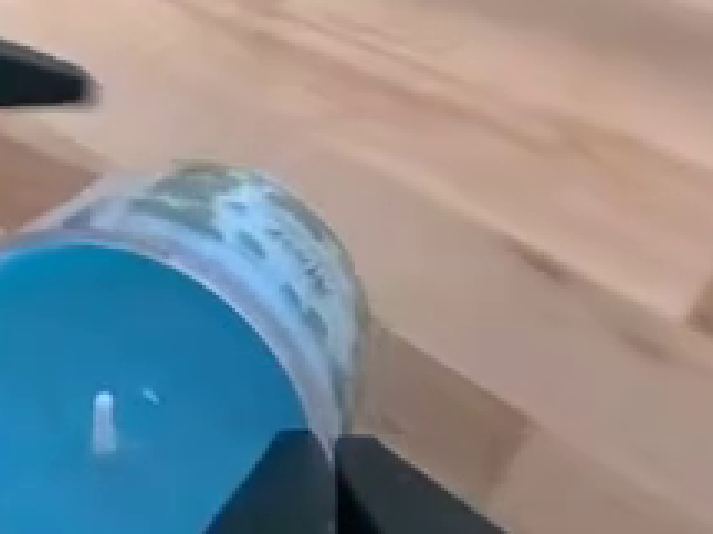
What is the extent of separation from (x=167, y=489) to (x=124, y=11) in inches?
13.84

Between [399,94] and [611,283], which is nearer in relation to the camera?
[611,283]

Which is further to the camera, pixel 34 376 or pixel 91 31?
pixel 91 31

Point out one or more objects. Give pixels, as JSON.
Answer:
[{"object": "clear glass candle jar", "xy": [101, 412]}]

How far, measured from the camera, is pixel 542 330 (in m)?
0.322

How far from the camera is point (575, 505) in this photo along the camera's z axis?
0.987 ft

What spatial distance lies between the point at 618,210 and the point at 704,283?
0.033 m

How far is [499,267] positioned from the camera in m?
0.334

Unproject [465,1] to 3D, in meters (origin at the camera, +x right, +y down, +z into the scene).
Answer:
(0.036, -0.090, 0.373)

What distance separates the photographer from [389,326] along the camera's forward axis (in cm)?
33.8

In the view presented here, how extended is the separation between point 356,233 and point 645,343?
97 mm

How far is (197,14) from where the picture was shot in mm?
414

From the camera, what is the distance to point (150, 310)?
10.8cm

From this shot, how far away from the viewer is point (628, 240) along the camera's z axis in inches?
12.76

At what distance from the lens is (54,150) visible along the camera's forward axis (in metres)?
0.413

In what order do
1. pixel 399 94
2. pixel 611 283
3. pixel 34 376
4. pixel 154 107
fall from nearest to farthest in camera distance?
pixel 34 376 → pixel 611 283 → pixel 399 94 → pixel 154 107

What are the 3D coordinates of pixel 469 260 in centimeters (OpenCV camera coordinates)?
(3.4, -0.2, 33.8)

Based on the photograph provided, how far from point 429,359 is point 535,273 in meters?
0.041
